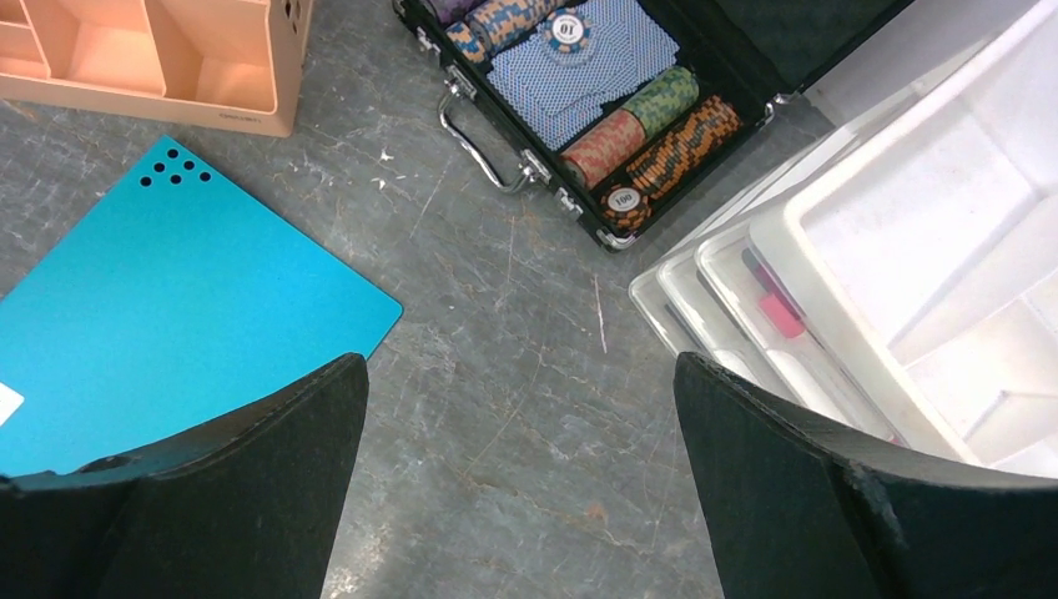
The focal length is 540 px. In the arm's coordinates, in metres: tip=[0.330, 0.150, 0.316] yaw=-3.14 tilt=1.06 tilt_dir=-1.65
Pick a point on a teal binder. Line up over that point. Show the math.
Teal binder: at (185, 305)
Spot straight below the gripper: (470, 382)
Gap right in the picture ~ -0.223 m
Gap up in the picture ~ 0.057 m
Picture right, in the arm's axes = (cos(yaw), sin(yaw)) = (cos(-3.14), sin(-3.14)) = (-1.000, -0.002)
Picture up, in the arm's axes = (-sin(yaw), cos(yaw)) = (0.002, -1.000)
Move = gap right * picture right + gap up * picture up = -0.223 * (-1.000, -0.002) + 0.057 * (0.002, -1.000) = (0.223, -0.057) m
Target = tip + move = (0.330, 0.150) + (0.223, -0.057) = (0.553, 0.093) m
Distance to move = sqrt(0.223**2 + (-0.057)**2) = 0.230 m
Lined up before the move (within 0.02 m)? 0.230 >= 0.02, so no
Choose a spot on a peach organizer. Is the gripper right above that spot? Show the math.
Peach organizer: at (181, 61)
Spot straight below the gripper: (470, 382)
Gap right in the picture ~ -0.234 m
Gap up in the picture ~ 0.247 m
Picture right, in the arm's axes = (cos(yaw), sin(yaw)) = (cos(-3.14), sin(-3.14)) = (-1.000, -0.002)
Picture up, in the arm's axes = (-sin(yaw), cos(yaw)) = (0.002, -1.000)
Move = gap right * picture right + gap up * picture up = -0.234 * (-1.000, -0.002) + 0.247 * (0.002, -1.000) = (0.234, -0.247) m
Target = tip + move = (0.330, 0.150) + (0.234, -0.247) = (0.564, -0.097) m
Distance to move = sqrt(0.234**2 + (-0.247)**2) = 0.340 m
Lined up (within 0.02 m)? 0.340 >= 0.02, so no
